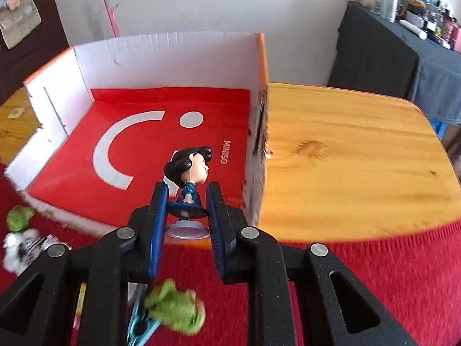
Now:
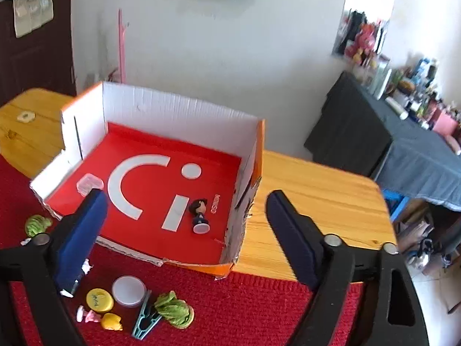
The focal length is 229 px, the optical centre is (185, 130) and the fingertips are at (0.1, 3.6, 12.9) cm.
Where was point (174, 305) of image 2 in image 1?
[170, 303]
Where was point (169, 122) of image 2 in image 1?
[154, 68]
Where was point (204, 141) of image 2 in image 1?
[201, 81]
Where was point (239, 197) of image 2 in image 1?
[255, 138]
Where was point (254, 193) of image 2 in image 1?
[266, 124]
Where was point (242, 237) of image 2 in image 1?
[262, 186]
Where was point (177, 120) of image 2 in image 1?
[161, 62]
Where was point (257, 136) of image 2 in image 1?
[259, 54]
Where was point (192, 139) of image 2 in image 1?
[186, 82]
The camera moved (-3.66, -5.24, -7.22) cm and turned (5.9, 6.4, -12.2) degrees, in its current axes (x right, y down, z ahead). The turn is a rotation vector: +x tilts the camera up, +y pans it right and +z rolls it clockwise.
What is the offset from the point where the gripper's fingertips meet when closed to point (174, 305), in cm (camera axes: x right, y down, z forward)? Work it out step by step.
Same point in image 1: (170, 303)
Lens distortion: too large to triangulate
Depth by eye ≈ 17.6 cm
Right of the camera ≈ -1.0 cm
Down from the camera ≈ 17.1 cm
From the fingertips = (right, down, depth) − fingertips = (-1.0, 17.1, 17.6) − (0.1, 3.6, 12.9) = (-1.1, 13.5, 4.7) cm
Is that point where the fingertips would close? no
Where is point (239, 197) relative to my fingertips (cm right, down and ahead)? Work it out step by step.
Same point in image 1: (255, 138)
Lens distortion: too large to triangulate
Depth by eye ≈ 32.4 cm
Right of the camera ≈ 8.1 cm
Down from the camera ≈ 10.0 cm
From the fingertips = (right, down, depth) − fingertips = (8.1, 10.0, 32.4) − (0.1, 3.6, 12.9) = (8.0, 6.4, 19.5) cm
Is that point where the fingertips would close? no
